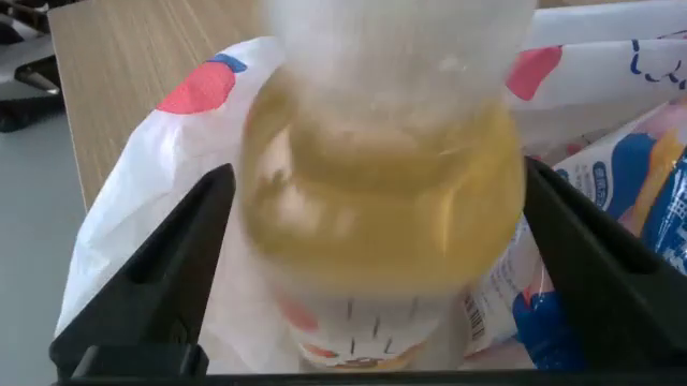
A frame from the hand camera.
Distance, pixel [161, 76] to pixel [74, 90]?
1) 12.7cm
2) 3.2cm
3) 6.4cm
3)
Which is nearer in depth, pixel [140, 76] or pixel [586, 34]?
1) pixel [140, 76]
2) pixel [586, 34]
2)
Can you tell me which is farther away, pixel [68, 21] or pixel [74, 90]?
1) pixel [74, 90]
2) pixel [68, 21]
2)
distance from pixel [68, 21] to pixel [104, 68]?
1) 3.0cm
2) 9.4cm
3) 16.7cm
4) 5.3cm
2)
